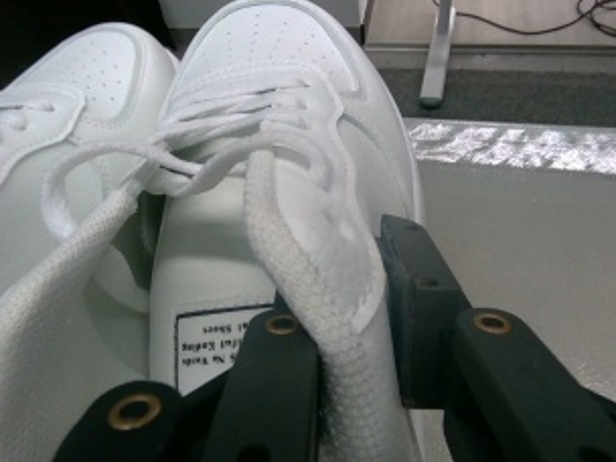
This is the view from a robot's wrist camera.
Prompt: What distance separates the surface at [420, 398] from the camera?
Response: ~3.0 inches

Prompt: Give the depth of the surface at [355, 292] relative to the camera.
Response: ~3.0 inches

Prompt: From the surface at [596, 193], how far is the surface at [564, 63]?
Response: ~58.7 inches

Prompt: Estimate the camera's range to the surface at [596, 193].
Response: ~7.4 inches

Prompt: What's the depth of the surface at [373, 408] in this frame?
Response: ~2.8 inches

